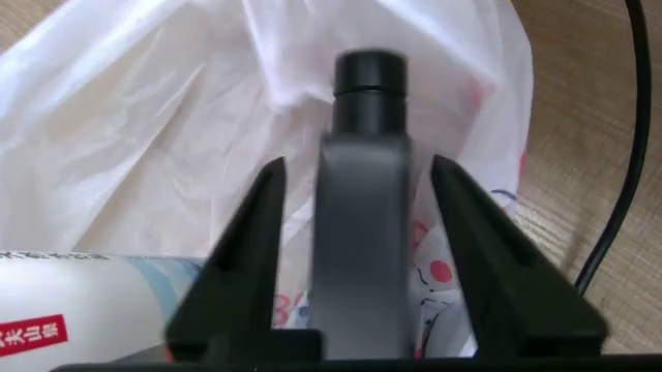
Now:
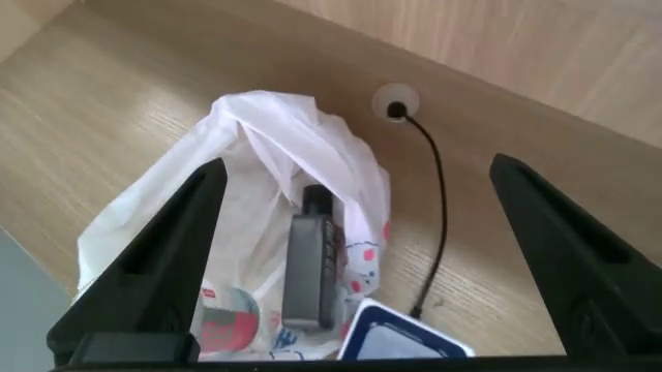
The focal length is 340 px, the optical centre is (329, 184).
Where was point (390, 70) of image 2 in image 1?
out of view
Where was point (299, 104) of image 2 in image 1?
out of view
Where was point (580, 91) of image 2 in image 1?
out of view
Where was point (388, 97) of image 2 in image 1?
out of view
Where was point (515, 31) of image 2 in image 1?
out of view
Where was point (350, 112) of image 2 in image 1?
out of view
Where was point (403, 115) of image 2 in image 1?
out of view
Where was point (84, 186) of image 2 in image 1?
out of view
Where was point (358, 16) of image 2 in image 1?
out of view
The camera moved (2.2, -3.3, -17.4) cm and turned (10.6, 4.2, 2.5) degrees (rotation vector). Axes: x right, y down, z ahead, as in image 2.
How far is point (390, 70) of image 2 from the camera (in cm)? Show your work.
Same point in image 1: out of view, so can't triangulate
Estimated depth ≈ 48.0 cm
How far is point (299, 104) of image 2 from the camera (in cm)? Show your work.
Same point in image 1: out of view, so can't triangulate
Estimated depth ≈ 34.5 cm
